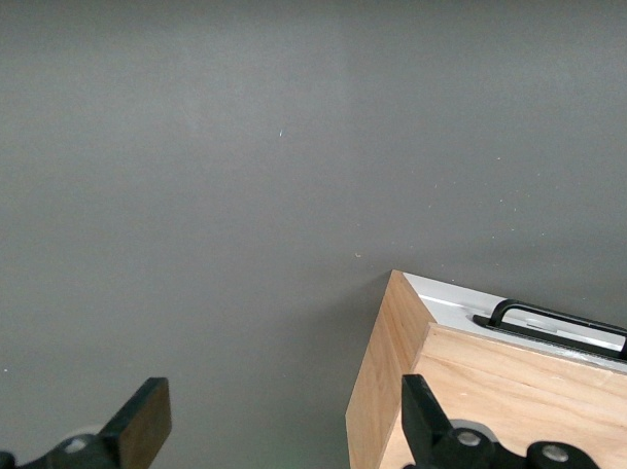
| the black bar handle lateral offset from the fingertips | right: 33.2 cm |
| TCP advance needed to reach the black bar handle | 26.8 cm |
